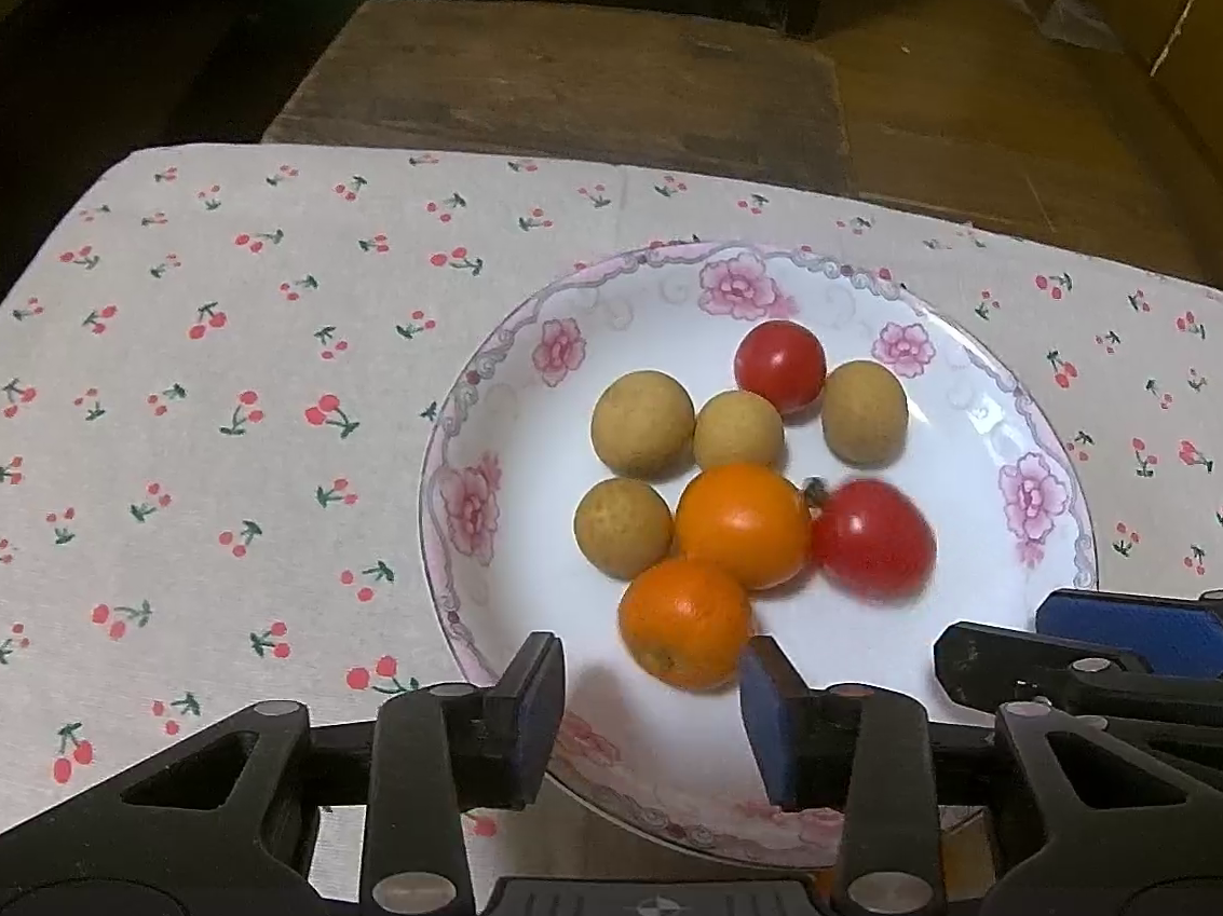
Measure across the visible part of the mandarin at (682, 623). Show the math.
Real span ≈ 3.1 cm
Edges: (661, 681), (705, 563)
Apparent span = sqrt((705 - 661)^2 + (681 - 563)^2) = 126 px
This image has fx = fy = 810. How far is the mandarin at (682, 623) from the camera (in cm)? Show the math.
Depth = focal length * real span / apparent span = 810 * 3.1 / 126 = 19.9 cm
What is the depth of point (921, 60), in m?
0.946
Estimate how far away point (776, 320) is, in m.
0.261
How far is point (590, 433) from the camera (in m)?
0.236
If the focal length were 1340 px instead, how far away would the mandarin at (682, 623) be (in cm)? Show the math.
Depth = focal length * real span / apparent span = 1340 * 3.1 / 126 = 33.0 cm
